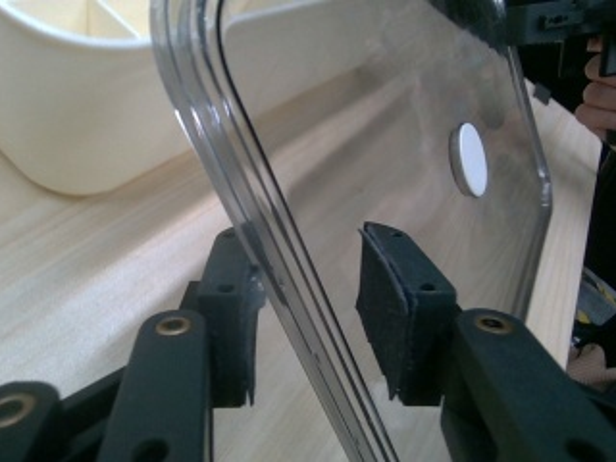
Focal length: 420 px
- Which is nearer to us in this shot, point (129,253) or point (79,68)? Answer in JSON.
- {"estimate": "point (79,68)"}
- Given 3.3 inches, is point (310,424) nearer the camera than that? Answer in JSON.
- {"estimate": false}
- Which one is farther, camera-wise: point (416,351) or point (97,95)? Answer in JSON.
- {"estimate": "point (97,95)"}
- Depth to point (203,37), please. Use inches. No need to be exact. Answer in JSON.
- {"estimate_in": 3}
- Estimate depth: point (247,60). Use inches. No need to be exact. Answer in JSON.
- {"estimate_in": 5}
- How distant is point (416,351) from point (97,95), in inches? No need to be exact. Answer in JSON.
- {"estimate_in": 4}
